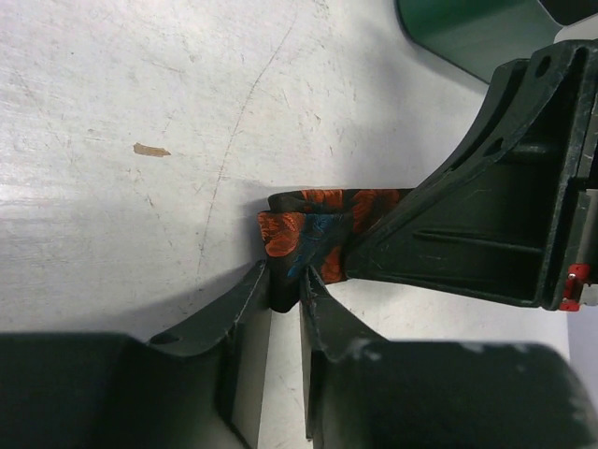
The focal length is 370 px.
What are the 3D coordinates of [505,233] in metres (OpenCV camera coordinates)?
(0.087, 0.002, 0.151)

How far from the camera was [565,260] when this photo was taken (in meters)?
0.136

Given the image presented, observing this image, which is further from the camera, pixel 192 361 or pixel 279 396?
pixel 279 396

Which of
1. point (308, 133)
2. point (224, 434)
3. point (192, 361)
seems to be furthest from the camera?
point (308, 133)

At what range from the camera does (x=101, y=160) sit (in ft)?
0.365

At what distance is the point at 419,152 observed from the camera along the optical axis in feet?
0.860

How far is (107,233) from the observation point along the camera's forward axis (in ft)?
0.366

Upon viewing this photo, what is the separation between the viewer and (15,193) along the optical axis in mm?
96

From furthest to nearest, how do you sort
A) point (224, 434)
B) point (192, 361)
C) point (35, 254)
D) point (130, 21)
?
1. point (130, 21)
2. point (35, 254)
3. point (224, 434)
4. point (192, 361)

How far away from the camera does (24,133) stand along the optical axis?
0.321 ft

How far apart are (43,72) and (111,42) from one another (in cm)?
2.4

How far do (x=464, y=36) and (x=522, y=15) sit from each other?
0.121 feet

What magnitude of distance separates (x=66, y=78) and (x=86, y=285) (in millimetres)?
61

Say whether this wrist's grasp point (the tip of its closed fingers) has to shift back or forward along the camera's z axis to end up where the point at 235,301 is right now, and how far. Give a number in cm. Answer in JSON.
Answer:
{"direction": "back", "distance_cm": 5.0}

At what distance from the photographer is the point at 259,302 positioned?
4.25 inches

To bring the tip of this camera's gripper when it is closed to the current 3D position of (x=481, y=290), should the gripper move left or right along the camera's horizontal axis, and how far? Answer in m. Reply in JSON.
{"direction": "right", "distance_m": 0.082}

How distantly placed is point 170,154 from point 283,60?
7.7 centimetres

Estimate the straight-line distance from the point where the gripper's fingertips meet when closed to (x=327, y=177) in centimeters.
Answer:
6.1

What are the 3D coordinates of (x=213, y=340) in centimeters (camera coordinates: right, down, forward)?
(-1.6, 2.2, 7.2)

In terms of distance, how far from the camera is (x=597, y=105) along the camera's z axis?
0.128m

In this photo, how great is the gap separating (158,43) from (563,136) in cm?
14.9

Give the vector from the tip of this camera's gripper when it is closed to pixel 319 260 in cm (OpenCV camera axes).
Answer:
(1.5, -0.3, 1.0)

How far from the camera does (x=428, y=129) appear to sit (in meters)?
0.275

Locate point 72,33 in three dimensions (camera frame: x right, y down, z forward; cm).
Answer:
(-6.6, -5.8, 10.7)

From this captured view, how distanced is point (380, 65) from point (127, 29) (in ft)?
0.526

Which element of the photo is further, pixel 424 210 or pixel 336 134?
pixel 336 134

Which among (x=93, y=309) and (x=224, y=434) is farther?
(x=93, y=309)
